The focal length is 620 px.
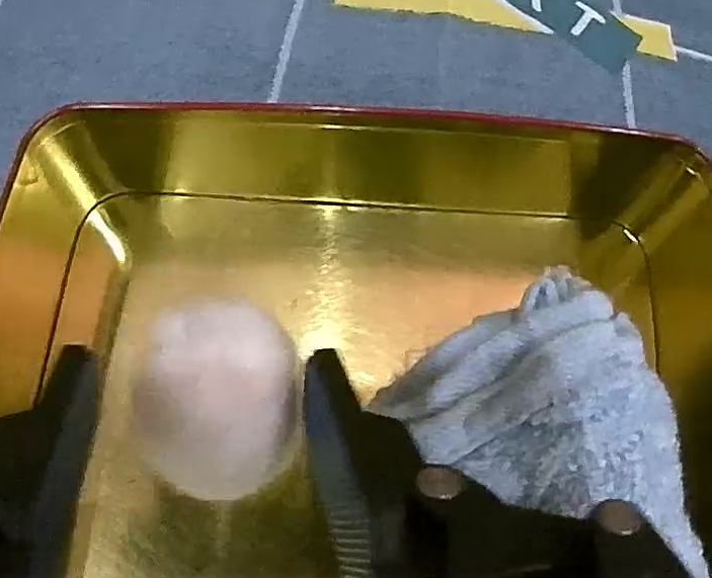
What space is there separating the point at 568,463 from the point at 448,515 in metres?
0.048

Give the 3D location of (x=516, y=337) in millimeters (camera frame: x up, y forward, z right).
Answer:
(-11, 132, 35)

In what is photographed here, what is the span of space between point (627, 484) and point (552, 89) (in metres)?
0.137

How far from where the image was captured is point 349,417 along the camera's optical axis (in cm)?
10.3

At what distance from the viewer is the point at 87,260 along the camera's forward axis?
0.536 feet

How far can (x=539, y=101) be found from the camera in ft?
0.653

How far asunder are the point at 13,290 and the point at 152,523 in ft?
0.231

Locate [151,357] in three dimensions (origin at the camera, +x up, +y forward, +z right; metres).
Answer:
(-0.016, 0.135, -0.045)

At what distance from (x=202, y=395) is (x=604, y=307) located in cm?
8.9

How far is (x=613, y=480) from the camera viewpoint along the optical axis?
115 mm

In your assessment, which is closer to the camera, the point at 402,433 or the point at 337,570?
the point at 402,433

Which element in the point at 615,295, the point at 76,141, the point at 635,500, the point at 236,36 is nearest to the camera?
the point at 635,500

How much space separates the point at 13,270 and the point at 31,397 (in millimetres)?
37

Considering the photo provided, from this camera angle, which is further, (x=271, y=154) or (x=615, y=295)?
(x=615, y=295)

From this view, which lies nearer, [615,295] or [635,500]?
[635,500]

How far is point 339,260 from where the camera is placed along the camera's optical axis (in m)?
0.174

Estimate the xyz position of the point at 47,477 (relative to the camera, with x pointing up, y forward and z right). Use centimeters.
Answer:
(-2.9, 8.1, -4.3)

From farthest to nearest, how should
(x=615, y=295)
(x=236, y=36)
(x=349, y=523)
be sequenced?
(x=236, y=36)
(x=615, y=295)
(x=349, y=523)

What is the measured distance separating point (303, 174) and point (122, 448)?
0.088 m

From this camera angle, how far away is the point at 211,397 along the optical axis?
0.130 meters

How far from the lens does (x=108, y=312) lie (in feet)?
0.540

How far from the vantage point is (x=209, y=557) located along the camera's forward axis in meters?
0.148

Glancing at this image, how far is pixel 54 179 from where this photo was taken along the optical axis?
14.1 cm
